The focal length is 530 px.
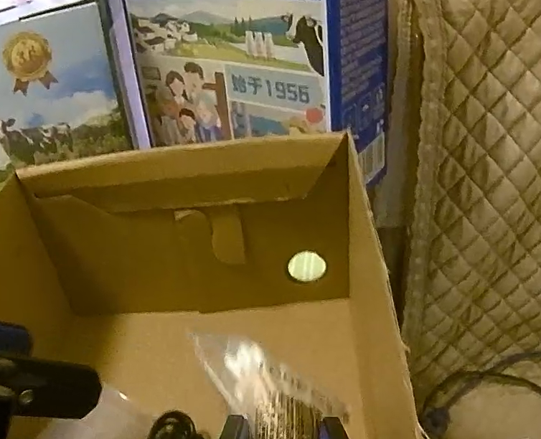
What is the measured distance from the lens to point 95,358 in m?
0.351

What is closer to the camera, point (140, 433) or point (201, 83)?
point (140, 433)

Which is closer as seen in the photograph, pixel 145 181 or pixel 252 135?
pixel 145 181

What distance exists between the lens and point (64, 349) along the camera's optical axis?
357mm

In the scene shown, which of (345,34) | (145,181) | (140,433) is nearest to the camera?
(140,433)

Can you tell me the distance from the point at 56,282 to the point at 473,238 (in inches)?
16.43

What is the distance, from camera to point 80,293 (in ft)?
1.224

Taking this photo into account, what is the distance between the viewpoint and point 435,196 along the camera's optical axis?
534mm

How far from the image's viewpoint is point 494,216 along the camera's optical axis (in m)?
0.536

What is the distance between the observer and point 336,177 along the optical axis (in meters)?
0.317

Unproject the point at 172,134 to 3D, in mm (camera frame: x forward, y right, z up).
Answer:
(528, -97, 86)

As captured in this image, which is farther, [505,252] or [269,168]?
[505,252]

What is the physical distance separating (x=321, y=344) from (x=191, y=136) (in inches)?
10.14

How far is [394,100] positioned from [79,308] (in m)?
0.337

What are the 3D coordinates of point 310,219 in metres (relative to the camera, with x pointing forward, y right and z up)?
(0.335, 0.025, 0.000)

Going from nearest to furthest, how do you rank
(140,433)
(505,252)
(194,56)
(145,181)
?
(140,433) < (145,181) < (194,56) < (505,252)

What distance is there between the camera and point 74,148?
48.4 centimetres

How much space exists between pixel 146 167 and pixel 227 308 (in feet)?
0.398

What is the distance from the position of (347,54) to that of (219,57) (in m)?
0.112

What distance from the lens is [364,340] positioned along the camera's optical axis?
28.6 centimetres

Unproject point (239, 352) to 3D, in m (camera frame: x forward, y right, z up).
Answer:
(0.147, -0.009, -0.037)

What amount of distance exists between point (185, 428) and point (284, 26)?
288mm

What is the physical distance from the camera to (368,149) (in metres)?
0.475
